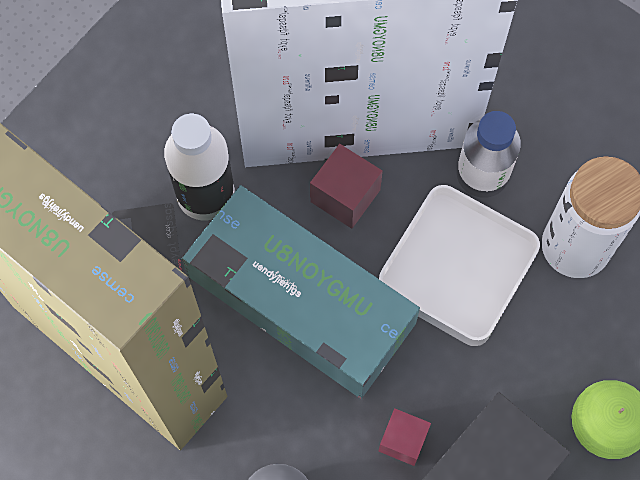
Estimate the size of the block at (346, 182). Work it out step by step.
Actual size ≈ 5.6 cm
Opposite edges: (327, 212), (363, 159)
Size in the image = √((363 − 327)² + (212 − 159)²) = 64 px
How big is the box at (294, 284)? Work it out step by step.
Actual size ≈ 18.5 cm
Opposite edges: (208, 224), (392, 354)
Size in the image = √((392 − 208)² + (354 − 224)²) = 225 px
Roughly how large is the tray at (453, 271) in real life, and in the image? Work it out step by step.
Actual size ≈ 11.4 cm
Opposite edges: (425, 320), (490, 208)
Size in the image = √((490 − 425)² + (320 − 208)²) = 129 px
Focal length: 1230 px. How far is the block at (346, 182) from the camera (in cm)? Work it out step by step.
Depth = focal length × actual size / size in the image = 1230 × 5.6 / 64 = 107.6 cm
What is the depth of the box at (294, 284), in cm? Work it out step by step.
Depth = focal length × actual size / size in the image = 1230 × 18.5 / 225 = 101.1 cm
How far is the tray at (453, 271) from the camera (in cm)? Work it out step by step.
Depth = focal length × actual size / size in the image = 1230 × 11.4 / 129 = 108.7 cm
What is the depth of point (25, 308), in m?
0.957
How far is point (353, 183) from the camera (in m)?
1.036
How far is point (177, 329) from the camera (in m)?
0.769
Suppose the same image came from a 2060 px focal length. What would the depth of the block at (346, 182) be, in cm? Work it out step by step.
Depth = focal length × actual size / size in the image = 2060 × 5.6 / 64 = 180.2 cm
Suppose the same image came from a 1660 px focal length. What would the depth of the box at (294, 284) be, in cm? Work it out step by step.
Depth = focal length × actual size / size in the image = 1660 × 18.5 / 225 = 136.5 cm
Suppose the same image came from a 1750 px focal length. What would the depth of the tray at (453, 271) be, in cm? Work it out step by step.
Depth = focal length × actual size / size in the image = 1750 × 11.4 / 129 = 154.7 cm
